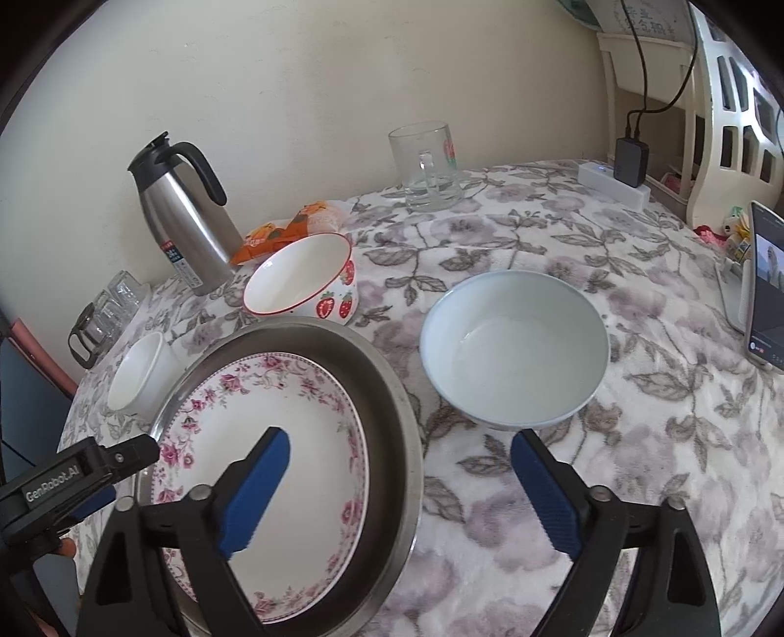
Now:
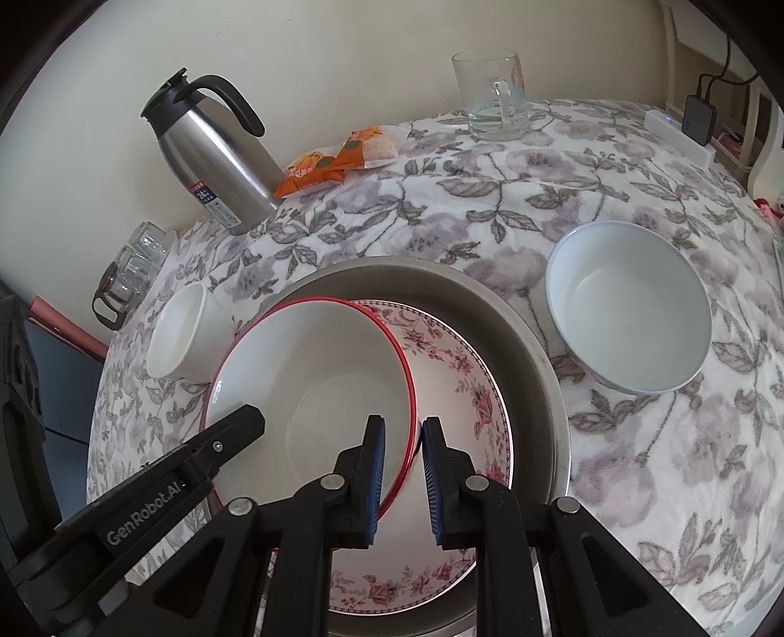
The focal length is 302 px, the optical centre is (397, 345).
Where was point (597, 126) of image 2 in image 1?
[528, 187]
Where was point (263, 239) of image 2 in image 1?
[218, 301]
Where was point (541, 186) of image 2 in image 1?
[456, 250]
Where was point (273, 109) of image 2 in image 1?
[247, 177]
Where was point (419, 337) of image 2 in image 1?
[311, 384]
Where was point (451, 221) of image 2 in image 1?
[371, 288]
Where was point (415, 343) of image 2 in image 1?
[309, 389]
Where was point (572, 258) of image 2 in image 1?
[457, 310]
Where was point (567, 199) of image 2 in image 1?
[478, 259]
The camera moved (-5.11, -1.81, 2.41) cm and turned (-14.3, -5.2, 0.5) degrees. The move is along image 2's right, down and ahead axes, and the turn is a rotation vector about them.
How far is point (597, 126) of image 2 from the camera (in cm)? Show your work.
Same point in image 1: (528, 187)
Lens distortion: too large to triangulate
Estimated depth ≈ 25.7 cm
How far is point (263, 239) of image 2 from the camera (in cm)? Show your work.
Same point in image 1: (218, 301)
Lens distortion: too large to triangulate
Estimated depth ≈ 34.7 cm
